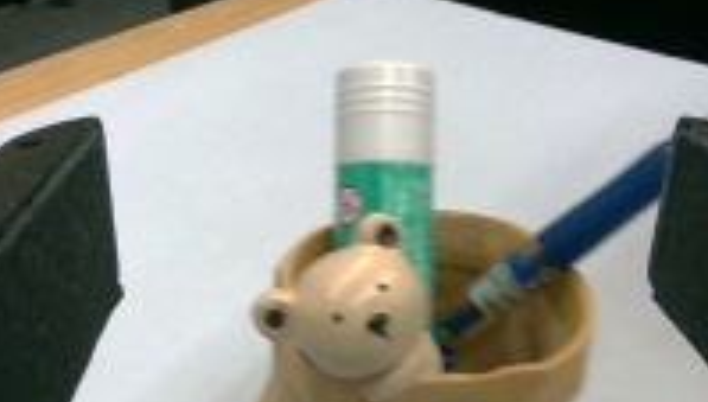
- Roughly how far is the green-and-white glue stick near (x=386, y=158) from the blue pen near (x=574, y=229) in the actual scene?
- ~1.9 in
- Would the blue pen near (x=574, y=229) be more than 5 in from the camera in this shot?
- Yes
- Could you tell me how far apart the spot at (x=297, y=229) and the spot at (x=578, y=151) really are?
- ~6.7 in
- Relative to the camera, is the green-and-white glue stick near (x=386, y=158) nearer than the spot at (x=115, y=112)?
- Yes
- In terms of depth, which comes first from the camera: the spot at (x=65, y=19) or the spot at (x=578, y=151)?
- The spot at (x=578, y=151)
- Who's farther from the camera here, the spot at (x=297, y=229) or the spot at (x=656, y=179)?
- The spot at (x=297, y=229)
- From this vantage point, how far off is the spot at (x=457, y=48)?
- ~21.3 in
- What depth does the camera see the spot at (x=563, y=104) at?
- ~18.5 in
